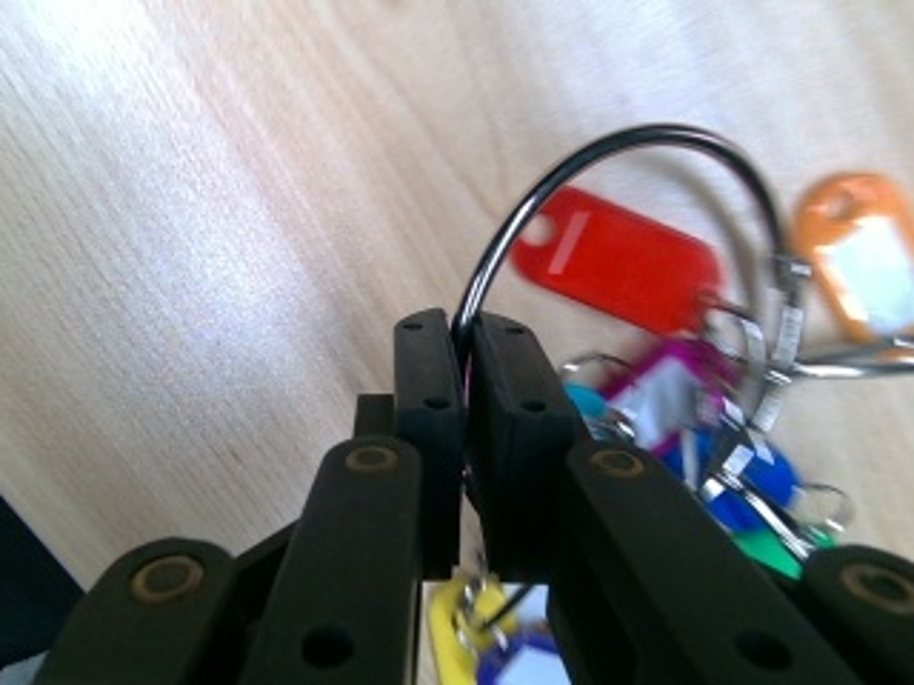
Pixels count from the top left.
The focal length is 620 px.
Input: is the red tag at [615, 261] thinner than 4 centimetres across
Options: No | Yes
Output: Yes
